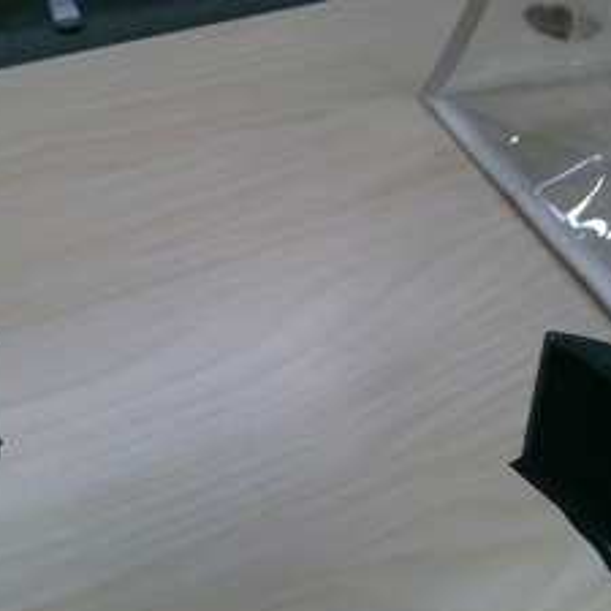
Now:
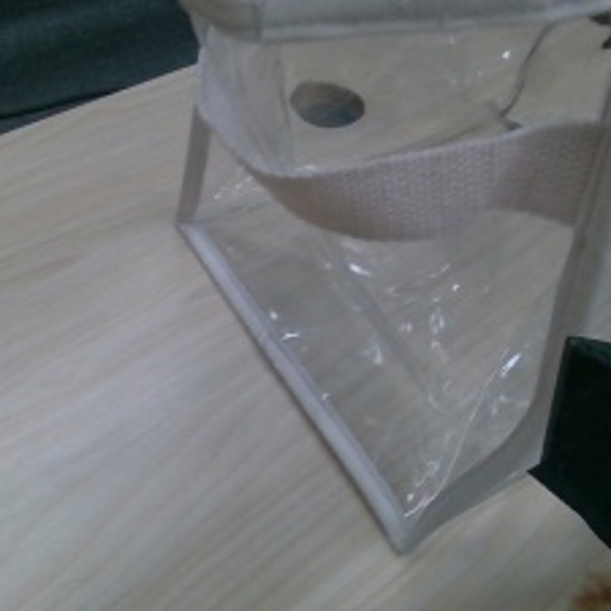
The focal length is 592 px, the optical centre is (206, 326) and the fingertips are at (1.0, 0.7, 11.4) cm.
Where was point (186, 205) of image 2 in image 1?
[437, 77]
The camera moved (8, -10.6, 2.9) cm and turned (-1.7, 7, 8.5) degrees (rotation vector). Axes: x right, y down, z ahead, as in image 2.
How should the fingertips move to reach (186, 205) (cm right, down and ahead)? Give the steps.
Same point in image 1: (437, 77)
Lens distortion: small
Corrected for the turn = (437, 77) rotated by (1.7, -7, -8.5) degrees = (321, 40)
Disparity in y = 40 - 205 = -165 px
Pixels from centre = 40 - 326 = -286 px
Depth = (focal length × move down - pixels from centre × move ahead) / disparity = (592 × (-10.6) - (-286) × 2.9) / (-165) = (-6275.2 - (-829.4)) / (-165) = -5445.8 / (-165) = 33.0 cm
Right of the camera = (x - centre x) × depth / focal length = (186 - 206) × 33.0 / 592 = -1.1 cm
Down from the camera = (y - centre y) × depth / focal length = (205 - 326) × 33.0 / 592 = -6.7 cm
From the fingertips = (right, down, depth) - fingertips = (-1.1, -6.7, 33.0) - (1.0, 0.7, 11.4) = (-2.1, -7.4, 21.6) cm
Between the fingers? no
